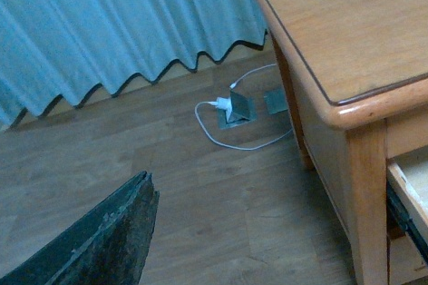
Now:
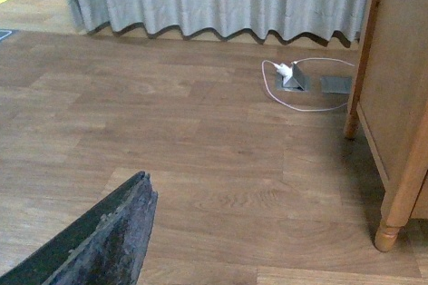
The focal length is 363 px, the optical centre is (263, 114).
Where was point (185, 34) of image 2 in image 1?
[111, 92]
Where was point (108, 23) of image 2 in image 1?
[25, 109]
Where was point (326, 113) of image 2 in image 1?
[280, 142]
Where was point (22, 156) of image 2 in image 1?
out of view
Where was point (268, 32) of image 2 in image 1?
[198, 55]
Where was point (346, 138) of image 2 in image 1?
[306, 170]
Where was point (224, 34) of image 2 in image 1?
[151, 78]
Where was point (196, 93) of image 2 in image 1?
[138, 166]
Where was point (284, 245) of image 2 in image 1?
out of view
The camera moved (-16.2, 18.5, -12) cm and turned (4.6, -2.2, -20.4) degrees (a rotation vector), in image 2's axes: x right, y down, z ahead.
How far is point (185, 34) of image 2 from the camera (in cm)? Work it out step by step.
Same point in image 1: (111, 92)
Lens distortion: small
Corrected for the turn = (111, 92) rotated by (-4.6, 2.2, 20.4) degrees = (140, 73)
Disparity in x = 140 - 185 = -45 px
Pixels from centre = 140 - 263 = -123 px
Depth = (focal length * move right - pixels from centre * move ahead) / disparity = (363 * (-16.2) - (-123) * (-12)) / (-45) = (-5880.6 - 1476) / (-45) = -7356.6 / (-45) = 163.5 cm
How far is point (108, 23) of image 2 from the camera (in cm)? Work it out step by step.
Same point in image 1: (25, 109)
Lens distortion: small
Corrected for the turn = (25, 109) rotated by (-4.6, 2.2, 20.4) degrees = (57, 59)
Disparity in x = 57 - 108 = -51 px
Pixels from centre = 57 - 263 = -206 px
Depth = (focal length * move right - pixels from centre * move ahead) / disparity = (363 * (-16.2) - (-206) * (-12)) / (-51) = (-5880.6 - 2472) / (-51) = -8352.6 / (-51) = 163.8 cm
